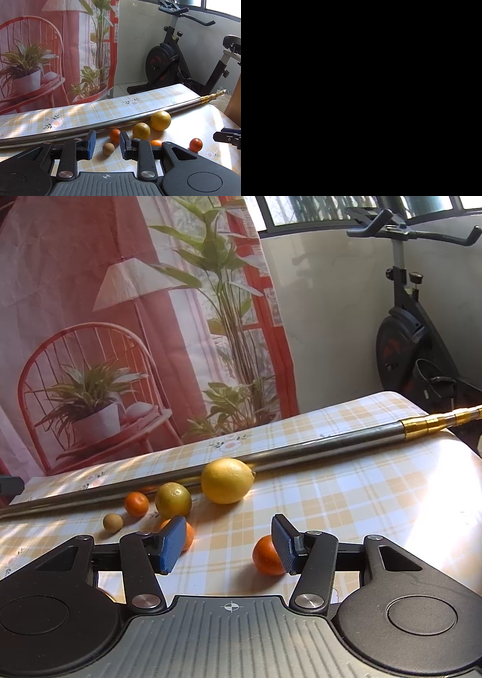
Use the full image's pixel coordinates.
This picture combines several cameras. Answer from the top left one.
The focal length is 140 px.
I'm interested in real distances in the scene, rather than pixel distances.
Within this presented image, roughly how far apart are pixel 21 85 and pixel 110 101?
390 mm

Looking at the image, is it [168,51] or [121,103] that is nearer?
[121,103]

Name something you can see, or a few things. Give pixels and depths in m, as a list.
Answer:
- brown fruit [108, 149]: 0.296 m
- long metal pole [72, 132]: 0.320 m
- checked tablecloth [193, 108]: 0.492 m
- exercise bike [175, 63]: 1.144 m
- printed curtain [35, 39]: 0.464 m

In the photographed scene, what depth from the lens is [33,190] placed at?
0.132 ft

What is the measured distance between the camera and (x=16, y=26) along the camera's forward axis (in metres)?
0.364

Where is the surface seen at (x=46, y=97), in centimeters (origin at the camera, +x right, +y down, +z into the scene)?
(-36.2, -0.3, 62.2)

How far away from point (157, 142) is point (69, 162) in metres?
0.273

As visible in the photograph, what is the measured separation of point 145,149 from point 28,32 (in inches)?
23.12

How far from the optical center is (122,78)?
1.594 metres

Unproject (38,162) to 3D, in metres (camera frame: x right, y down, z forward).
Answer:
(-0.044, 0.036, 0.061)

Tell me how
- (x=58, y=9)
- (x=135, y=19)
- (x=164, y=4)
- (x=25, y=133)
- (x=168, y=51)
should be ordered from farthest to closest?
(x=135, y=19) → (x=168, y=51) → (x=164, y=4) → (x=58, y=9) → (x=25, y=133)

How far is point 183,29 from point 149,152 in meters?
1.509

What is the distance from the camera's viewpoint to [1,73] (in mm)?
385

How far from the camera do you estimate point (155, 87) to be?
1.443 metres

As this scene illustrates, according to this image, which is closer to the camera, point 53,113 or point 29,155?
point 29,155

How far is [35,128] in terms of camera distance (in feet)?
1.119

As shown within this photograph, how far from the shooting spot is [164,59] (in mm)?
1240

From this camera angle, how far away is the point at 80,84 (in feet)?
2.752
